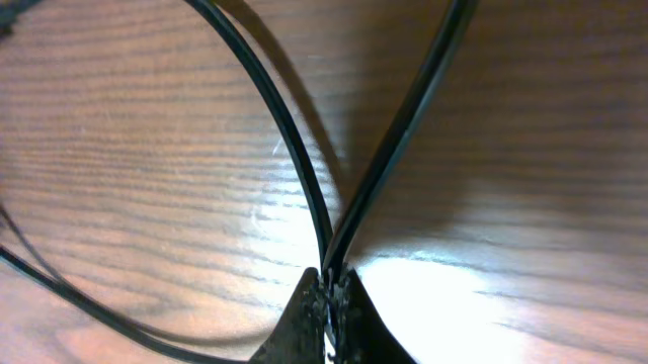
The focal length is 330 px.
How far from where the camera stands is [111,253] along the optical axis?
13.6 centimetres

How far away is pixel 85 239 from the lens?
0.454 ft

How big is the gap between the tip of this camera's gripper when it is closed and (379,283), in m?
0.021

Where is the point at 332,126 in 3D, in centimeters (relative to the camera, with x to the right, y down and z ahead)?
(0.3, -1.5, 9.3)

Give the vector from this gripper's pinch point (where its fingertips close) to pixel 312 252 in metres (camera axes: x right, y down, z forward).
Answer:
(-0.003, -0.011, 0.014)

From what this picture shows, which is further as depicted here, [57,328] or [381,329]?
[57,328]

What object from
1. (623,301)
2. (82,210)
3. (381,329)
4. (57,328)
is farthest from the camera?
(57,328)

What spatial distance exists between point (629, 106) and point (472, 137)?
0.106ft

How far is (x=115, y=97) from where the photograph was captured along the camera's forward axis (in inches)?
4.37

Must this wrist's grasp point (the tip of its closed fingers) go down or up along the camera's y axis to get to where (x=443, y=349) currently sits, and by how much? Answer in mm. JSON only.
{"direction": "down", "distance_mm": 20}

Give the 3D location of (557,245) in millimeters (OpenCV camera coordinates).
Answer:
(62, 17, 86)

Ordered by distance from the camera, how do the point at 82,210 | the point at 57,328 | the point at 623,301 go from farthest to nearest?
the point at 57,328, the point at 82,210, the point at 623,301

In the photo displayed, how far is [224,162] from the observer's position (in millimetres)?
107

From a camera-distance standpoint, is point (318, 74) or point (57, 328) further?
point (57, 328)

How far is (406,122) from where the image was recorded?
8.7cm

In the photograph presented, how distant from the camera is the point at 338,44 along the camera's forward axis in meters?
0.086

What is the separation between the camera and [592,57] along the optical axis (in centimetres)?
7.2

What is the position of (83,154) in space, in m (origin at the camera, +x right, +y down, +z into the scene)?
(-0.090, -0.010, 0.123)

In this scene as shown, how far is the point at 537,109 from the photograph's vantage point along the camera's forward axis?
78 mm

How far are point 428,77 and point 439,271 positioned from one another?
0.056m

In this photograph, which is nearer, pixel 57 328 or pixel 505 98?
pixel 505 98

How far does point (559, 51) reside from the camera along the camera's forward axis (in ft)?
0.239

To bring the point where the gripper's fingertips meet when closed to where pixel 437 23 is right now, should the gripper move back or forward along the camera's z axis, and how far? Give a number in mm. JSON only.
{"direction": "back", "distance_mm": 17}

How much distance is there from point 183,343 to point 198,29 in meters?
0.126

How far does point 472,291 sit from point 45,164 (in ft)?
0.540
